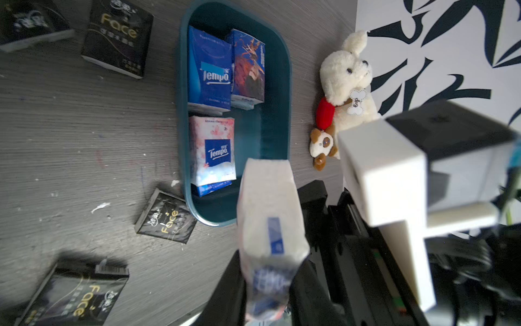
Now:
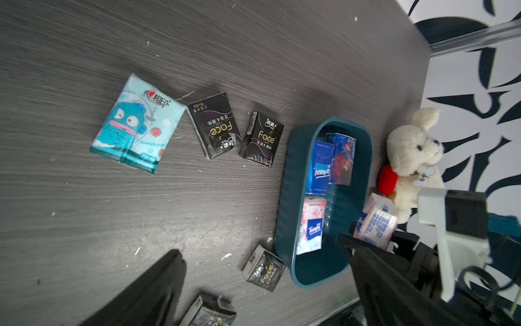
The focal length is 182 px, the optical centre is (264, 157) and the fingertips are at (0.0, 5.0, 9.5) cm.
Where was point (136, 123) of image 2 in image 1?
out of view
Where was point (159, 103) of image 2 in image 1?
out of view
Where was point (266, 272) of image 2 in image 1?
[169, 219]
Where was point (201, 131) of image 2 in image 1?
out of view
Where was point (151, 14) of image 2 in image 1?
out of view
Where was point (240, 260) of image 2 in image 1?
[130, 212]
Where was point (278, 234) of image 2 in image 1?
[181, 173]
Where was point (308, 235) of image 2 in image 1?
[210, 161]
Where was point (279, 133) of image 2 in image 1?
[145, 25]
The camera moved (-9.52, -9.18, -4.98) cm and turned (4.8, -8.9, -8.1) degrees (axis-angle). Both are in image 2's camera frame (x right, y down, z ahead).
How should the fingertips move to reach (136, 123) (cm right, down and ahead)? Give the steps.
In image 1: out of view, so can't triangulate
Depth by eye ≈ 16.6 cm
Right of the camera ≈ -11.7 cm
Down from the camera ≈ -2.9 cm
Offset = (right, down, depth) - fingertips = (-11.7, -2.9, 16.6) - (0.0, 5.0, 9.5) = (-11.7, -7.9, 7.1) cm
Is that point where the fingertips would close? no
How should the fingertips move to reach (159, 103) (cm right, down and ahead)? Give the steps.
In image 1: out of view, so can't triangulate
Depth by eye ≈ 17.3 cm
Right of the camera ≈ -10.0 cm
Down from the camera ≈ -4.8 cm
Offset = (right, down, depth) - fingertips = (-10.0, -4.8, 17.3) - (0.0, 5.0, 9.5) = (-10.0, -9.8, 7.8) cm
Is that point where the fingertips would close? no
